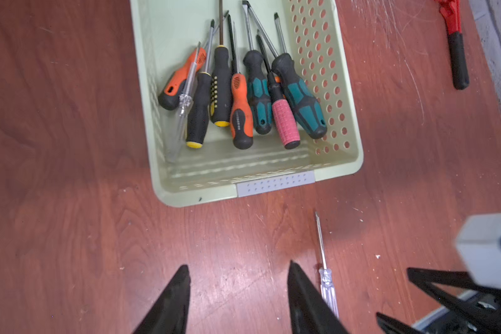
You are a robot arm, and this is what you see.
[request] Where do I need to move, side to side and up and down, to be pointing at the orange handle at x=242, y=121 (millimeters)?
[reply] Shift 1 mm to the right and 7 mm up.
[request] To aim at the long-shafted screwdriver at x=198, y=116, where should the TCP go, across and up or down (millimeters)?
[reply] 49 mm to the left and 10 mm up, then it's aligned.
[request] Does reaching the pink-handled screwdriver at x=281, y=111 mean moving the hand left or right?
[reply] Right.
[request] How far ahead, along the approach direction, is the orange handle at x=242, y=121 from the gripper fingers (millimeters)?
[reply] I'd say 159 mm.
[request] How far forward is the pink-handled screwdriver at x=281, y=111, measured from the fingertips along where the gripper points (millimeters)?
[reply] 182 mm or so.
